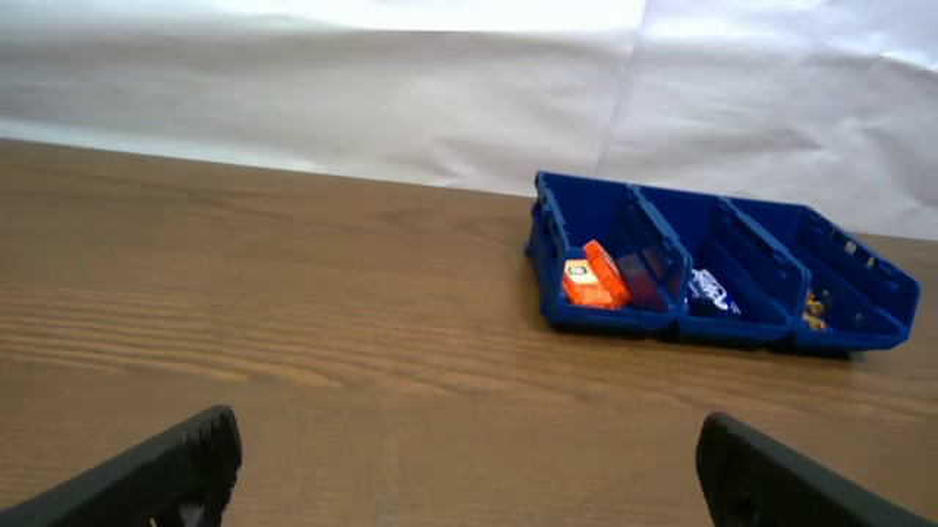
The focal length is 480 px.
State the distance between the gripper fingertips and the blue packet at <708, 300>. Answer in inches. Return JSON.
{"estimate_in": 14.6}
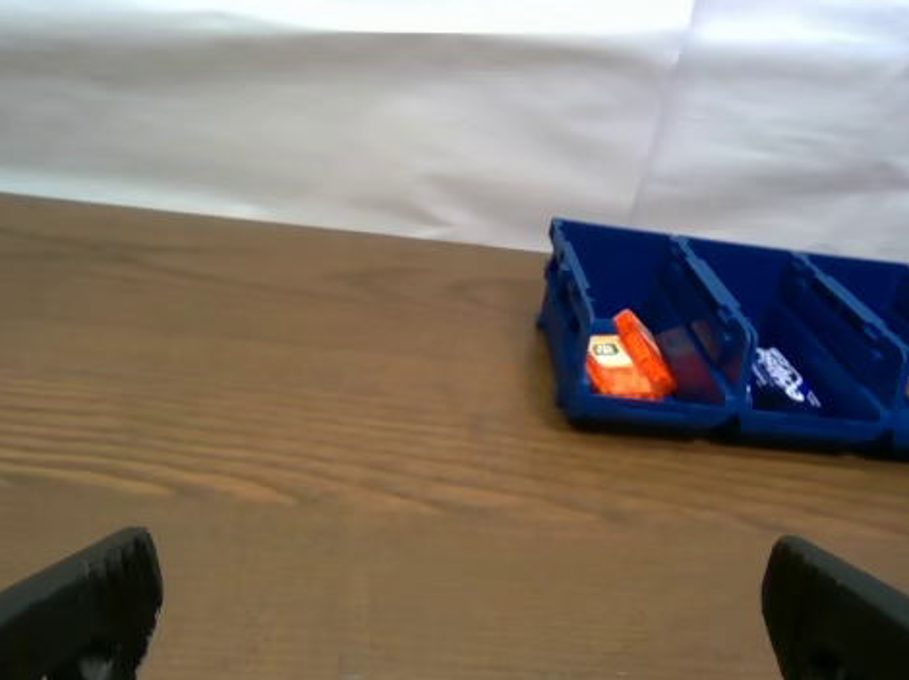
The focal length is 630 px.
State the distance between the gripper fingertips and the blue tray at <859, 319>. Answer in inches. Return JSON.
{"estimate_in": 16.1}
